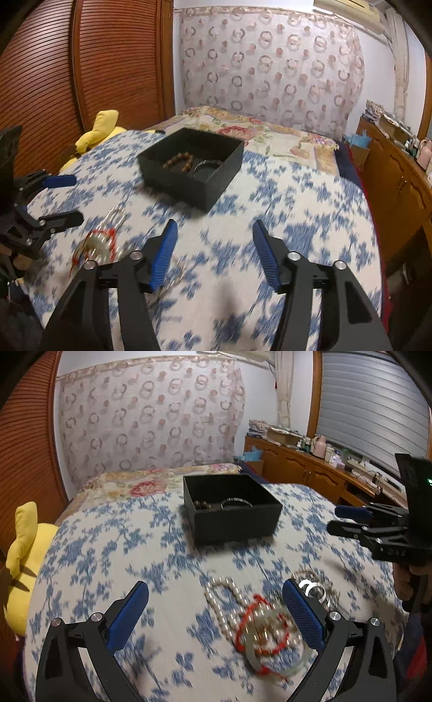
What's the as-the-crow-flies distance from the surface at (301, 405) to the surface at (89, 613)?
2448 millimetres
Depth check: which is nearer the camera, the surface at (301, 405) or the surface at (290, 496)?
The surface at (290, 496)
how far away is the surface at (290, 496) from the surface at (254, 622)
352 millimetres
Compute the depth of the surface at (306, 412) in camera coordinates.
1469 millimetres
